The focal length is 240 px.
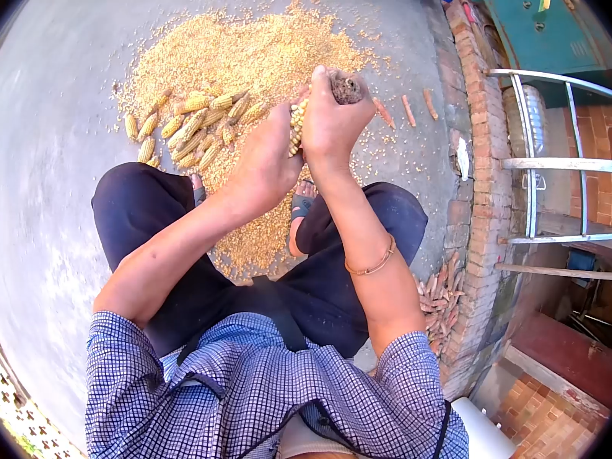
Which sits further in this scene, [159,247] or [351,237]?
[351,237]

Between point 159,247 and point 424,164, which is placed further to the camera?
point 424,164

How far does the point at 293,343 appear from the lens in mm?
340

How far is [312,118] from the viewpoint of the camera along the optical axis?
0.21m

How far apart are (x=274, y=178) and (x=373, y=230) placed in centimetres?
12.7

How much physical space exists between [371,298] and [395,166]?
26.10 inches

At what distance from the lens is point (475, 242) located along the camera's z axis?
0.91 meters

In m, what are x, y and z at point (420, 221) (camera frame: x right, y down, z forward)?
(0.166, -0.011, 0.312)

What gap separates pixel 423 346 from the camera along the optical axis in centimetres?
24.7

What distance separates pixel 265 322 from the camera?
35.1cm

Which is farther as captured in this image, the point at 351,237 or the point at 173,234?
the point at 351,237

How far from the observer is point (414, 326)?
277mm

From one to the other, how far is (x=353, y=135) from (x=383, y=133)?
0.65m

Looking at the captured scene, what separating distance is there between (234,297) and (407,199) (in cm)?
33.5

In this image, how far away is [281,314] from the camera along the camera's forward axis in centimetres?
37.0

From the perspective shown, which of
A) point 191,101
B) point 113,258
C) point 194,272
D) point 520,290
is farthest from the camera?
point 520,290

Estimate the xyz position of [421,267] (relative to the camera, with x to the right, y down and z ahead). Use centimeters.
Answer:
(48.9, 16.1, 90.9)

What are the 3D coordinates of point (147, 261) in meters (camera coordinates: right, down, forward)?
(-0.166, 0.034, 0.206)

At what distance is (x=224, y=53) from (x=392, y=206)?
29.36 inches

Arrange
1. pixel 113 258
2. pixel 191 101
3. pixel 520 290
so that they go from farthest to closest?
pixel 520 290, pixel 191 101, pixel 113 258

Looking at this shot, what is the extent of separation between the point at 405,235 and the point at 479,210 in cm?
86.6

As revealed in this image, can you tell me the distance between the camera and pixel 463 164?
87.2 cm

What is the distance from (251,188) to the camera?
218 mm
